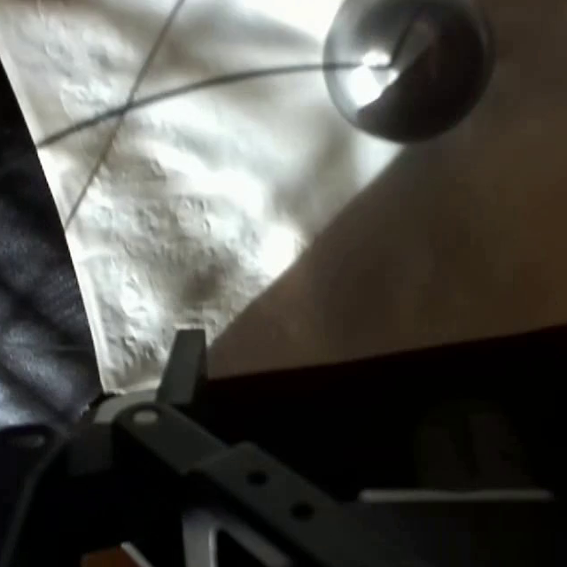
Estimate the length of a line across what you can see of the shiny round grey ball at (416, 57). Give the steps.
Physical size: about 4.2 cm
Edges: (335, 17), (482, 91)
Size in pixels = sqrt((482 - 335)^2 + (91 - 17)^2) = 165 px
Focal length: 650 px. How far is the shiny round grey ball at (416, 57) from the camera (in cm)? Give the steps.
Depth = focal length * physical size / size in pixels = 650 * 4.2 / 165 = 16.5 cm
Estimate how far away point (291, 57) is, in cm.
16.8
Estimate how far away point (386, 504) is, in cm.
9.6
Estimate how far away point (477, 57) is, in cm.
16.4
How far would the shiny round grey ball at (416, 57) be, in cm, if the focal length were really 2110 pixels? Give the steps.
Depth = focal length * physical size / size in pixels = 2110 * 4.2 / 165 = 53.7 cm
